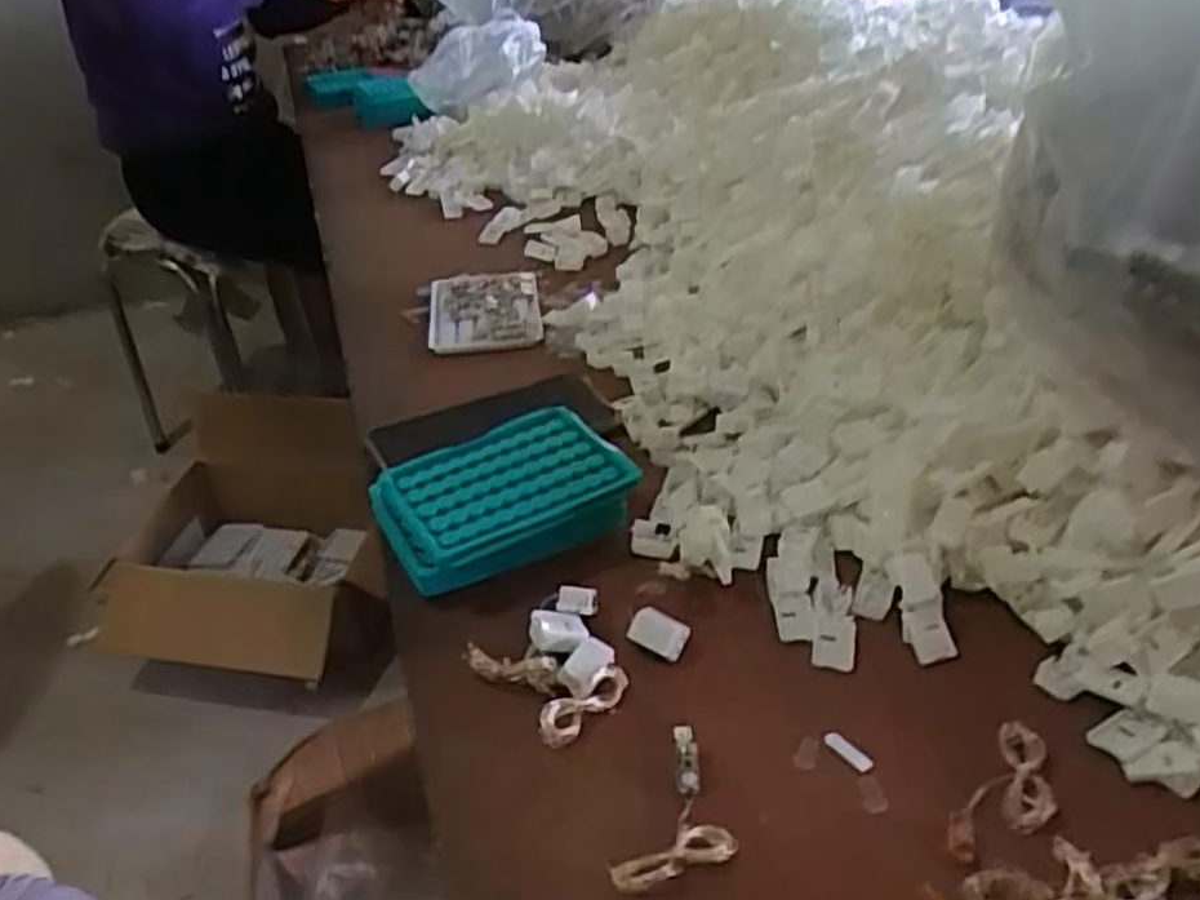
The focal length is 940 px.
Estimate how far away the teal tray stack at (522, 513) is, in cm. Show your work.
Edge pixels: (391, 549), (630, 458)
True span ≈ 15.6 cm
Span in the image = √((630 − 391)² + (549 − 458)²) = 256 px
Depth = focal length × true span / span in the image = 940 × 15.6 / 256 = 57.3 cm
